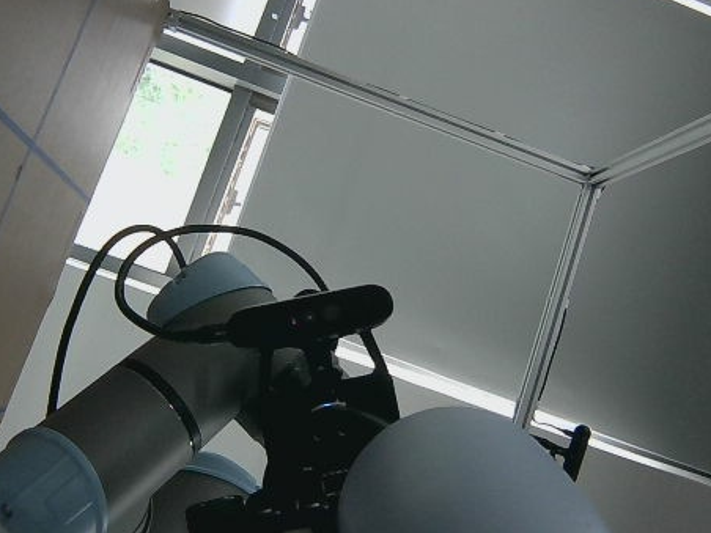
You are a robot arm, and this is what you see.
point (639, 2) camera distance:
2.8 meters
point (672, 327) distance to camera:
2.8 meters
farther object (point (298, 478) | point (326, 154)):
point (326, 154)
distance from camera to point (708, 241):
2.8 meters
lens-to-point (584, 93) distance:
2.7 meters
